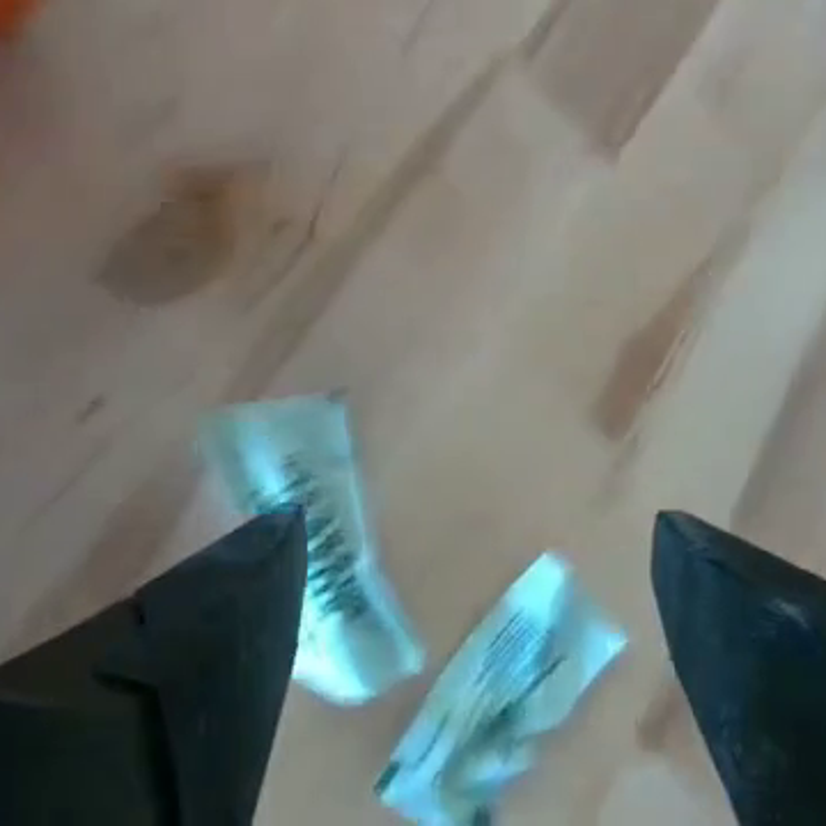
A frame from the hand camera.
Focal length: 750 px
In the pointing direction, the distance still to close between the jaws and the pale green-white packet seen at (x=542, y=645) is 0.044 m.
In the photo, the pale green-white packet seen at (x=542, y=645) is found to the right of the gripper.
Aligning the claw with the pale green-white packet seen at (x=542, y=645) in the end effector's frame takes 0.017 m right and 0.050 m down.
